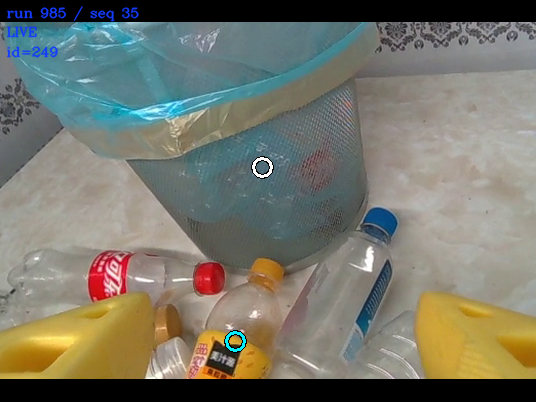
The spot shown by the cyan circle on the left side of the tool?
yes

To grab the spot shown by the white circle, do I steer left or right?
left

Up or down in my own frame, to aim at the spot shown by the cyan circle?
down

